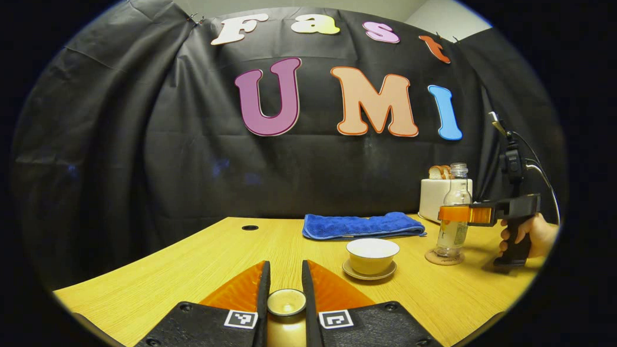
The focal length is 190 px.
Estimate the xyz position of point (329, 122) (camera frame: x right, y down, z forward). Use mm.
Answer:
(78, -204, 645)

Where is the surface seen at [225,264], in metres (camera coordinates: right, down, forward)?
(-0.150, 0.194, 0.289)

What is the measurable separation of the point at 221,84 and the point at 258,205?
57.8cm

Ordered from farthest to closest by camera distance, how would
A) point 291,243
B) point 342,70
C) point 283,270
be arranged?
point 342,70 → point 291,243 → point 283,270

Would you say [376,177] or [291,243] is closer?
[291,243]

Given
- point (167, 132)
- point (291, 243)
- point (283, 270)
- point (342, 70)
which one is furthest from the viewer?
point (342, 70)

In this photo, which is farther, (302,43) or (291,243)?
(302,43)

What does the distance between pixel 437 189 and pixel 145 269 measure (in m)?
0.803

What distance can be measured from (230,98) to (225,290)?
73.5 centimetres

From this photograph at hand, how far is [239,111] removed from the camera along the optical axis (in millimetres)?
641

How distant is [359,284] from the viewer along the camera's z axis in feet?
0.767

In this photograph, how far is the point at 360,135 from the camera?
0.649 m

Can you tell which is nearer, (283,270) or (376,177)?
(283,270)

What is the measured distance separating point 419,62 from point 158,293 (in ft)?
4.100

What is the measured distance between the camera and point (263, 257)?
0.340 metres

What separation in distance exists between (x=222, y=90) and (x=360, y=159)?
61.6cm

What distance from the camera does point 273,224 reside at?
0.614 meters

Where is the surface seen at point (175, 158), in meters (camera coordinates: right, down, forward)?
(-0.475, -0.067, 0.554)

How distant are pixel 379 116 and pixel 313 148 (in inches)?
11.33

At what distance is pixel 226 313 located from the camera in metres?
0.058

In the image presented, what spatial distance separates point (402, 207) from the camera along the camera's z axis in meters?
0.666

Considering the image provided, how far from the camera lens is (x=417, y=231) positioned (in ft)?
1.414

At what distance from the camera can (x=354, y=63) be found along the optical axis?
2.129 ft
